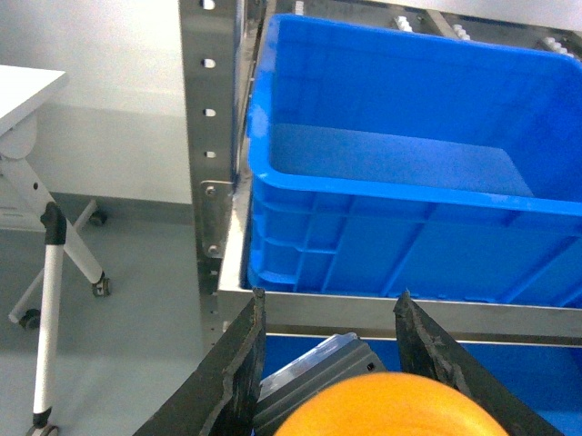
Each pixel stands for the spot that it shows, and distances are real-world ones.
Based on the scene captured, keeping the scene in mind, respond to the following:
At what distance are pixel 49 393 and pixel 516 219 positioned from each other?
103.6 cm

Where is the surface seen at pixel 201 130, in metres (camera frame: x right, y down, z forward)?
(-0.102, -0.105, 0.386)

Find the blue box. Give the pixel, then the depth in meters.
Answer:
(410, 245), 0.309 meters

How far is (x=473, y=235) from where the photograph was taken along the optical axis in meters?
0.300

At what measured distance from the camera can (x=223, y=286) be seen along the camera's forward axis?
1.158 feet

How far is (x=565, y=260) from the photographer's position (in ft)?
1.083

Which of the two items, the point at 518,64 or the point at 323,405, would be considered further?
the point at 518,64

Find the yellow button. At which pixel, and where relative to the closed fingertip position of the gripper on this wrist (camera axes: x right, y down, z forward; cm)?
[391,409], offset (0.6, 0.7, -4.2)

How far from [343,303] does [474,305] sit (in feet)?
0.454

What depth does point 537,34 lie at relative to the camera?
105.8 cm

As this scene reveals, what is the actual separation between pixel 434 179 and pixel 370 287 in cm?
25.1

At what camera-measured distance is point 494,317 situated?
395 millimetres

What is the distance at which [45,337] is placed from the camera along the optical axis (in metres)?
0.855

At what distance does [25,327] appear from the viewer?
1077 millimetres

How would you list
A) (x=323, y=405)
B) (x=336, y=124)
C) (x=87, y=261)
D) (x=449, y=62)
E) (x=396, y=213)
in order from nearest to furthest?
(x=323, y=405) → (x=396, y=213) → (x=449, y=62) → (x=336, y=124) → (x=87, y=261)

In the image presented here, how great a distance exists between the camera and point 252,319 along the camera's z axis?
85 millimetres

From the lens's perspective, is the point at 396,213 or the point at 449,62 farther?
the point at 449,62

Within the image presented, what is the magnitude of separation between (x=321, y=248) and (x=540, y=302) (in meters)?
0.263

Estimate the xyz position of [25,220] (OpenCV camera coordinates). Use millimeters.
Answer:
(-689, -22, 917)
